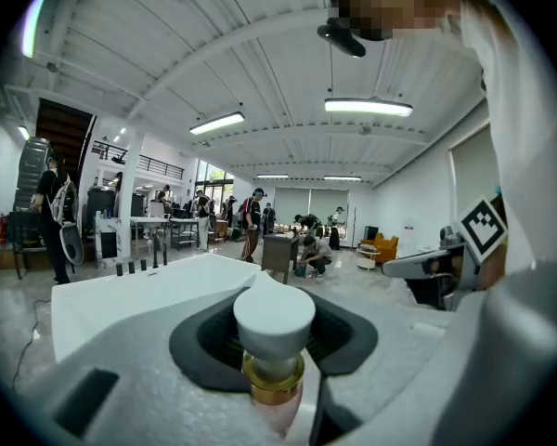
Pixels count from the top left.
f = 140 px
Give me the direct distance from the spot at pixel (328,257) to the spot at pixel (256,171). Report lengths in feet. Round it. Looks like 12 feet.
Could you estimate how far the spot at pixel (328,257) is from the camera? Report lengths in feet. Round it. Roughly 8 feet.
What's the z-distance of the spot at pixel (248,137) from the camera? Report lengths in feet. Round it. It's about 9 feet away.
When you look at this picture and think about how far things are from the camera, which would you say is nearer, the spot at pixel (256,171) or the spot at pixel (261,122)? the spot at pixel (261,122)
what is distance between the spot at pixel (248,137) and the spot at pixel (186,236)
Report lengths in feet. Round it. Around 10 feet.
Give the depth of the spot at pixel (186,236) relative to the camera. Report lengths in feet. Round it. 11 feet from the camera.
Where along the depth axis is the spot at pixel (301,166), counting from the camera? Report lengths in feet. Round it. That's 14 feet.
